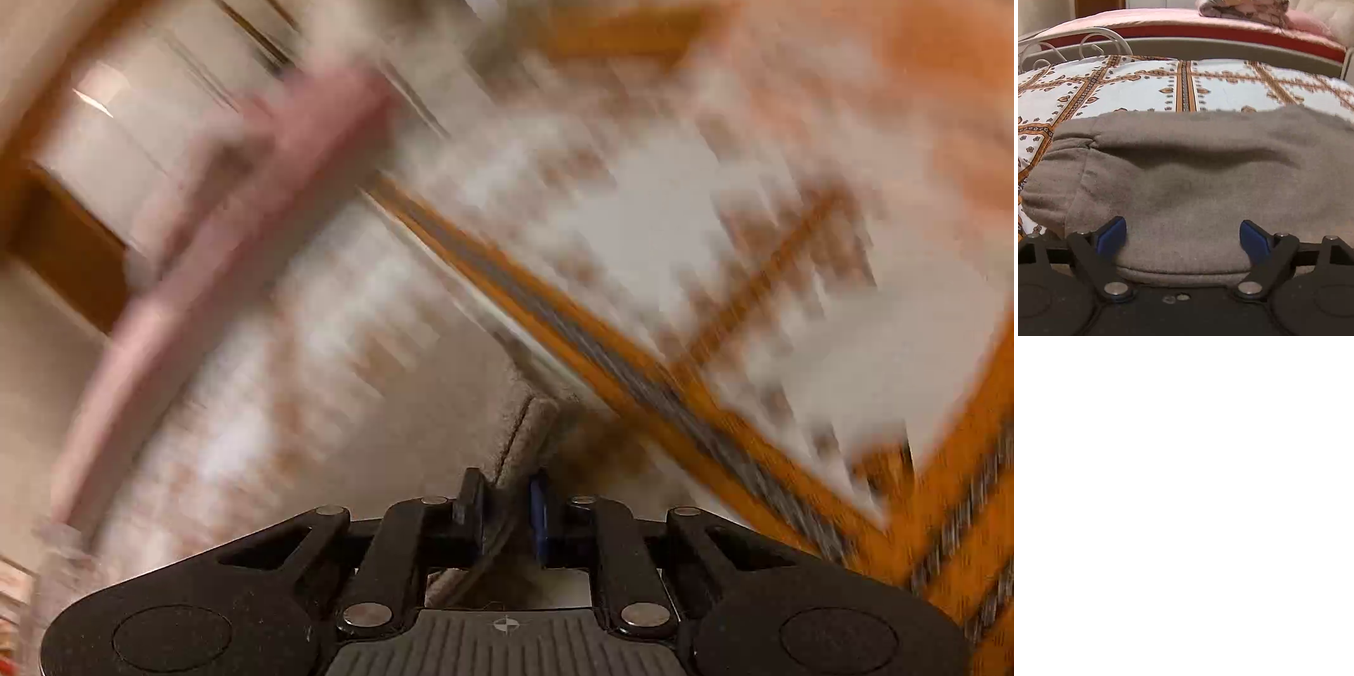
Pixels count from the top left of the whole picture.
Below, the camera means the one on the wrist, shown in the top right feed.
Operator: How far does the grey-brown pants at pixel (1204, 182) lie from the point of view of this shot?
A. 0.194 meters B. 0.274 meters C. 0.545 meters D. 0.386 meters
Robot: A.
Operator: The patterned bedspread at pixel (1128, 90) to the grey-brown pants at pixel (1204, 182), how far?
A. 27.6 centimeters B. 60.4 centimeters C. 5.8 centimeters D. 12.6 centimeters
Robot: A.
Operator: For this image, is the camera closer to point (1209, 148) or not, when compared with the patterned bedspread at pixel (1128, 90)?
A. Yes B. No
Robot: A.
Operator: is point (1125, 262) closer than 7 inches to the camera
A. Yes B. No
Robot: A.
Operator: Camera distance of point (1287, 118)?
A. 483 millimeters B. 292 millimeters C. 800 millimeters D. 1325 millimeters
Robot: B.
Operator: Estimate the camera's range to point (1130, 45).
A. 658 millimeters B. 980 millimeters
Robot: B.
